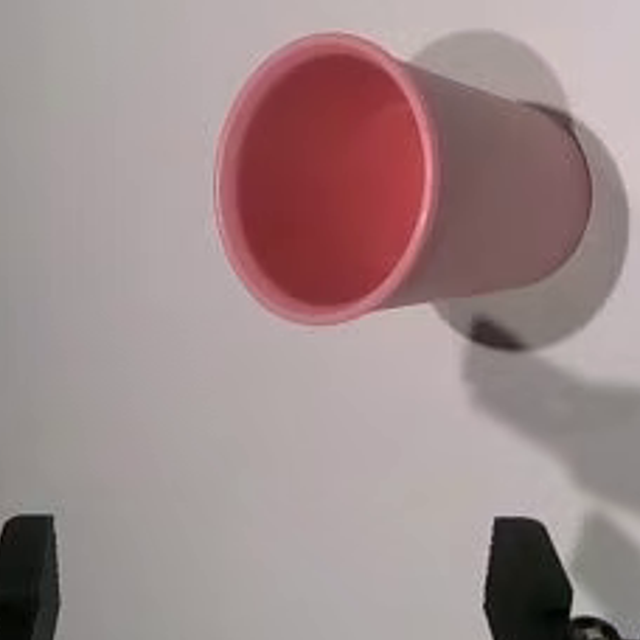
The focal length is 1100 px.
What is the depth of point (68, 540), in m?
0.463
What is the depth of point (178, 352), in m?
0.415
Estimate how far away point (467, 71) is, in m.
0.322
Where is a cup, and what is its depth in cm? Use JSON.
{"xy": [383, 183], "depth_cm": 30.4}
